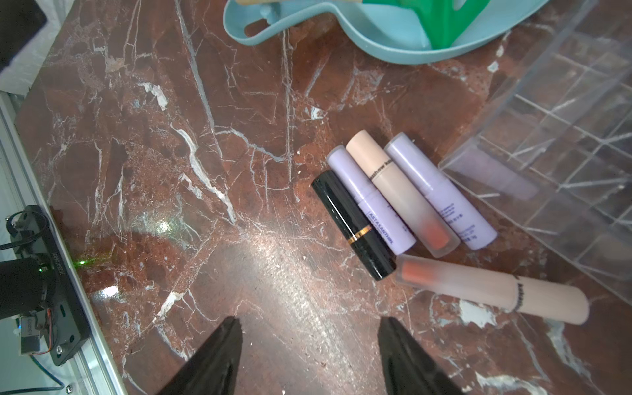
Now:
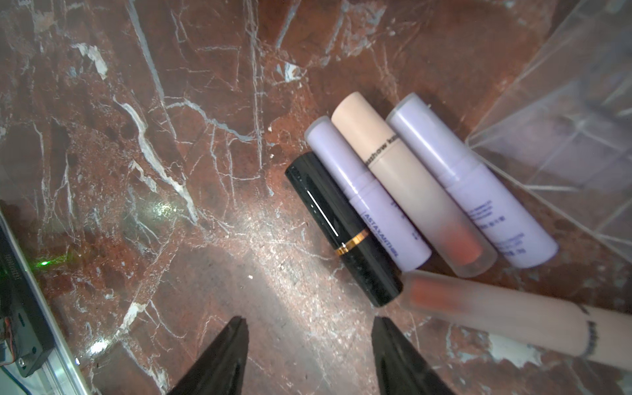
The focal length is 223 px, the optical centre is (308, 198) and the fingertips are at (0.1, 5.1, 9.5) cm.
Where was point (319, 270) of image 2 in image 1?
[333, 259]
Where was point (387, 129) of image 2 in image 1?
[385, 155]
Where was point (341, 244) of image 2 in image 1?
[352, 235]
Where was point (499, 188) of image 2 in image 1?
[458, 195]
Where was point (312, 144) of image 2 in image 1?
[331, 164]
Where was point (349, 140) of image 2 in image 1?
[358, 162]
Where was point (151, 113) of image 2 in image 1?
[202, 137]
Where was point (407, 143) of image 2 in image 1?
[398, 165]
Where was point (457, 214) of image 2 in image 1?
[433, 213]
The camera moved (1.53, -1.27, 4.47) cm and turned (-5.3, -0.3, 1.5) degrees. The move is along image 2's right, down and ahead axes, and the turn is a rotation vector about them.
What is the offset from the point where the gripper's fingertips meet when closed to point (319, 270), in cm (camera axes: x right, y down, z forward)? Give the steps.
In image 1: (333, 259)
Lens distortion: small
Corrected for the turn = (333, 259) rotated by (5.3, 0.3, -1.5) degrees = (335, 237)
Parallax in y = 237 - 270 = -33 px
Pixels from centre = 237 - 198 = 39 px
Depth = (focal length * move down - pixels from centre * move ahead) / parallax = (223 * (-1.27) - 39 * 4.47) / (-33) = (-283.21 - 174.33) / (-33) = -457.54 / (-33) = 13.9 cm
Right of the camera ~ 0.7 cm
Down from the camera ~ 4.2 cm
Offset = (right, down, depth) - fingertips = (0.7, 4.2, 13.9) - (0.1, 5.1, 9.5) = (0.6, -0.9, 4.4) cm
Between the fingers? no
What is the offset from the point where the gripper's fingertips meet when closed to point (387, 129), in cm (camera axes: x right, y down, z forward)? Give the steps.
In image 1: (385, 155)
Lens distortion: small
Corrected for the turn = (385, 155) rotated by (5.3, 0.3, -1.5) degrees = (387, 131)
Parallax in y = 131 - 129 = 2 px, too small to triangulate
Estimated depth ~ 10.1 cm
Right of the camera ~ 3.6 cm
Down from the camera ~ -2.9 cm
Offset = (right, down, depth) - fingertips = (3.6, -2.9, 10.1) - (0.1, 5.1, 9.5) = (3.5, -8.0, 0.6) cm
Between the fingers? no
